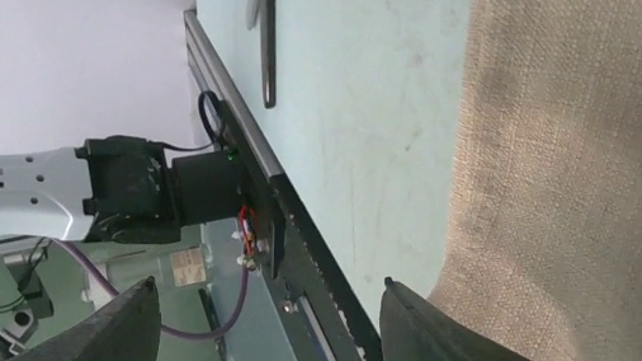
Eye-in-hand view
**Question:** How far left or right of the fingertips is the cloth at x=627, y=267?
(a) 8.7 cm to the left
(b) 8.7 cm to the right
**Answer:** b

